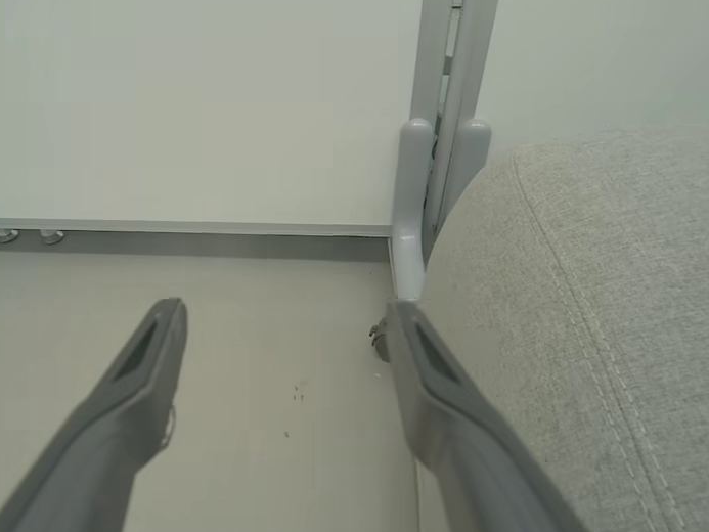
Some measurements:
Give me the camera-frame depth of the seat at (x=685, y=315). 22.5 centimetres
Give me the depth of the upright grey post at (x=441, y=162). 67.7 centimetres
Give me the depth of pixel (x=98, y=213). 72.5 centimetres
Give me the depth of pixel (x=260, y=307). 70.7 centimetres
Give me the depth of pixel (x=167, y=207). 72.0 centimetres
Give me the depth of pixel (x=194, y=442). 53.5 centimetres
